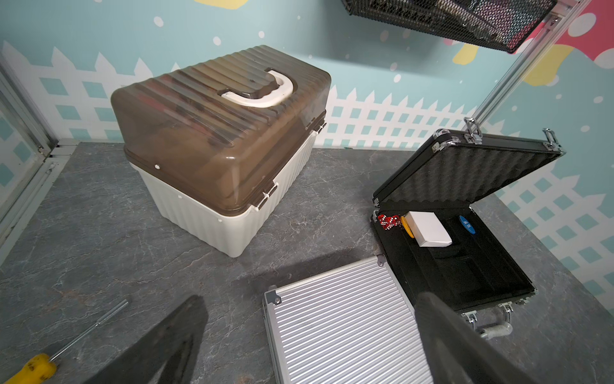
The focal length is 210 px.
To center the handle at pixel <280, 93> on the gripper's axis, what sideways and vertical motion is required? 45 millimetres to the left, then 58 millimetres up.
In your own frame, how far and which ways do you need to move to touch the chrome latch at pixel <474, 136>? 242 millimetres to the right, then 6 millimetres up, then 251 millimetres forward.
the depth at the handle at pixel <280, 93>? 323 millimetres.
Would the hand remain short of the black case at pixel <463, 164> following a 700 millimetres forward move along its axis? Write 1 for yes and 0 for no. 0
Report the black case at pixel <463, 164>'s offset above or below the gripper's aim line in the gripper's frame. 52 millimetres down.
